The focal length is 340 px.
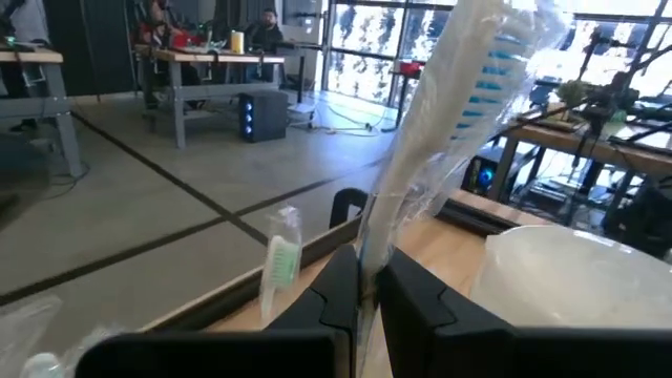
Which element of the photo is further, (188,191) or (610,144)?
(188,191)

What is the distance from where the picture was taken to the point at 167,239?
6.493 feet

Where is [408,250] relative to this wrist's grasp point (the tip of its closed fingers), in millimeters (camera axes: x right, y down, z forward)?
(104, 75, 441)

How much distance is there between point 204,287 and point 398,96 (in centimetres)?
408.3

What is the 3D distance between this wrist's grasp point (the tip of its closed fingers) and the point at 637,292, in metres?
0.123

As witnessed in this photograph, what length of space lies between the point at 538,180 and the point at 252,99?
2736 millimetres

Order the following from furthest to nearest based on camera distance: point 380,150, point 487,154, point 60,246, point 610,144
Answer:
point 380,150, point 487,154, point 60,246, point 610,144

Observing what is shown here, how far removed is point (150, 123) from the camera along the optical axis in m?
3.945

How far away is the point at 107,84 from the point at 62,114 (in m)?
2.352

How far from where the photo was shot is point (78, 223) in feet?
6.693

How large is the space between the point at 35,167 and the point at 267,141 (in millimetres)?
2011

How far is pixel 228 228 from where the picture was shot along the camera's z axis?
2167 millimetres

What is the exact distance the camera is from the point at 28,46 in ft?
7.351

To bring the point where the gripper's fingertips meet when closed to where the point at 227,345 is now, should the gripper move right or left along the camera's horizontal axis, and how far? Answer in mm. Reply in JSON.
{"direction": "left", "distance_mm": 21}

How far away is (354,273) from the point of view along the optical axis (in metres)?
0.082

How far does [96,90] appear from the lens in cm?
433.7

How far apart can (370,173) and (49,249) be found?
2.435 m

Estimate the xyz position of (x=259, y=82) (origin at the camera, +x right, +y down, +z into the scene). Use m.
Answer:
(-0.872, -1.223, 3.778)

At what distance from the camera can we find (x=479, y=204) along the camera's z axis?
2.456 feet

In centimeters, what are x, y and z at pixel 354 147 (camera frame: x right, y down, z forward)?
(18.7, -51.7, 394.1)

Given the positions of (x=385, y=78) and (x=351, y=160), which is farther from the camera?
(x=385, y=78)

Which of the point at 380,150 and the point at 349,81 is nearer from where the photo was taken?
the point at 380,150

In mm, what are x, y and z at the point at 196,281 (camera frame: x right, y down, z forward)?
(-706, 448, 1692)

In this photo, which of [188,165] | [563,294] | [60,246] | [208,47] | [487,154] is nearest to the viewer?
[563,294]

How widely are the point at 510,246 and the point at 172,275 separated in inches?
72.55

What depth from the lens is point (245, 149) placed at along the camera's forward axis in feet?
11.516

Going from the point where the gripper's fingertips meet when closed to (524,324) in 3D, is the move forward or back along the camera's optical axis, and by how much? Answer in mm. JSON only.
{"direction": "forward", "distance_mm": 30}
